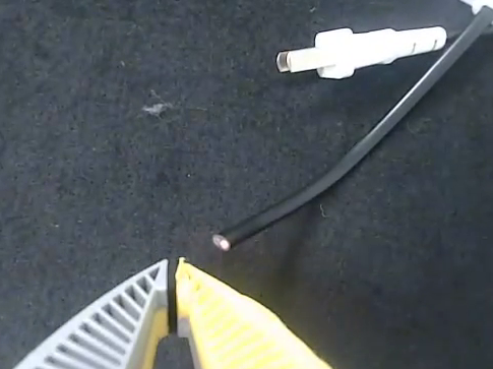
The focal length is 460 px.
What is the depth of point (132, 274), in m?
0.150
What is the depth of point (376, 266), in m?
0.145
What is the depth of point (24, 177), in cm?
16.1
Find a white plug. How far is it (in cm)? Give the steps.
Position in the image: (341, 52)
Edge pixels: (276, 64), (446, 36)
Size in pixels = √((446 − 276)² + (64 − 36)²) = 172 px
Actual size ≈ 5.5 cm
Depth = focal length × actual size / size in pixels = 460 × 5.5 / 172 = 14.7 cm
